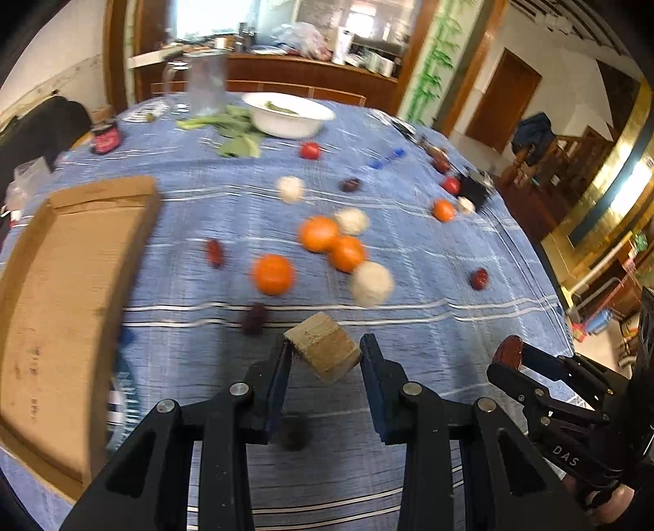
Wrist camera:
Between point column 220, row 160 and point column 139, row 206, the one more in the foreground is point column 139, row 206.
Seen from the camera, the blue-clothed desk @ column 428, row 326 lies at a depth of 22 centimetres.
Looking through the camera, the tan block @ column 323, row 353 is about 10 centimetres away.
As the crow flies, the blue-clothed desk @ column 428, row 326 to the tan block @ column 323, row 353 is 15 centimetres.
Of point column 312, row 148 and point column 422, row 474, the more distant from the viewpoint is point column 312, row 148.
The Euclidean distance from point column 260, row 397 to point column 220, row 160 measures 30 centimetres.
